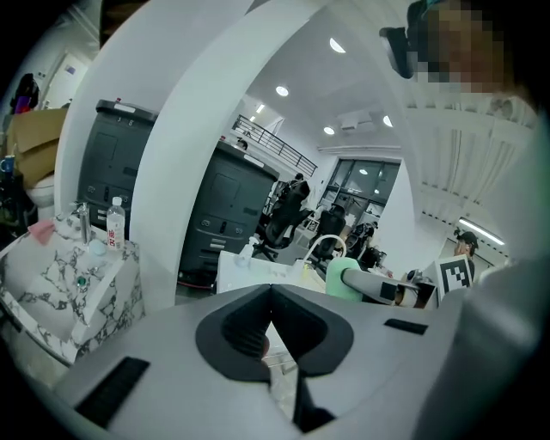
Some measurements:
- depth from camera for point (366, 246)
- The estimated depth of point (366, 246) from the camera is 353.7 cm.
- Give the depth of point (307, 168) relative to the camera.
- Point (307, 168) appears at a camera distance of 690.3 cm.
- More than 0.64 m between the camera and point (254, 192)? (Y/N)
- Y.
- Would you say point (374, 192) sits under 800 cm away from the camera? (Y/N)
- Y.
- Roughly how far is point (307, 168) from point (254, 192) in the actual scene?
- The direct distance between point (307, 168) and point (254, 192) works out to 698.9 cm.
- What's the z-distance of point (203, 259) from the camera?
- Relative to the camera, point (203, 259) sits at a depth of 81.2 cm.
